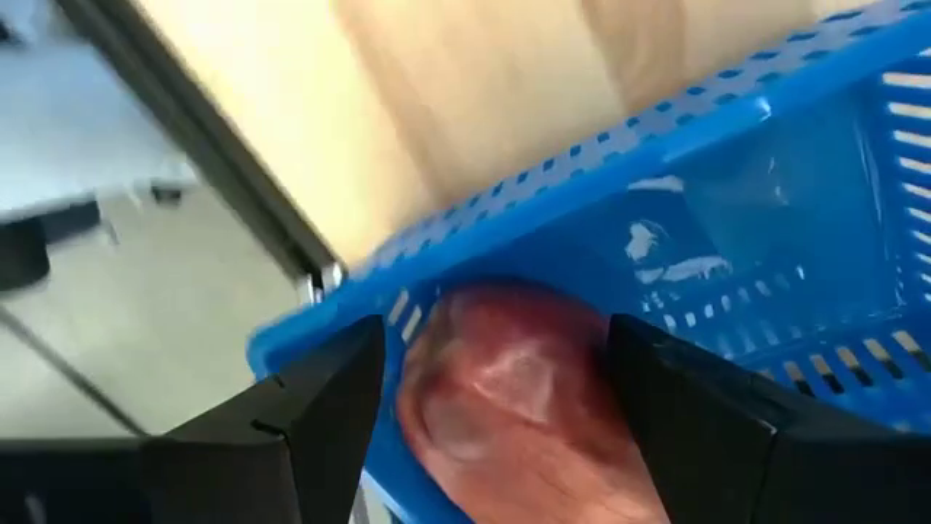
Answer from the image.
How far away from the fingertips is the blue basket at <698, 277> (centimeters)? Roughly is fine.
7 cm

